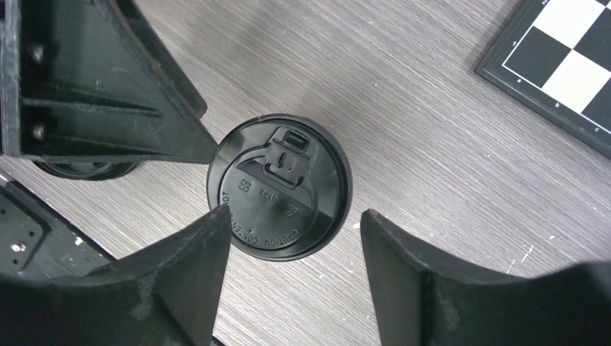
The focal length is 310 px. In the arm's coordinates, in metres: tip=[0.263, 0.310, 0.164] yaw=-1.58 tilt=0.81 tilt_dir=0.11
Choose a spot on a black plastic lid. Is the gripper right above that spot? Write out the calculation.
Black plastic lid: at (279, 171)
Spot straight below the gripper: (302, 205)
Gap right in the image ≈ -0.014 m
Gap up in the image ≈ 0.020 m
Image right, in the arm's axes = (cos(yaw), sin(yaw)) = (cos(-1.58), sin(-1.58)) = (-0.009, -1.000)
Image up, in the arm's axes = (-sin(yaw), cos(yaw)) = (1.000, -0.009)
Move = gap right · image right + gap up · image up = -0.014 · (-0.009, -1.000) + 0.020 · (1.000, -0.009) = (0.020, 0.014) m
Target = tip + move = (0.263, 0.310) + (0.020, 0.014) = (0.283, 0.324) m
Length of the move = √(0.020² + 0.014²) = 0.024 m
Lined up (within 0.02 m)? 0.024 ≥ 0.02, so no
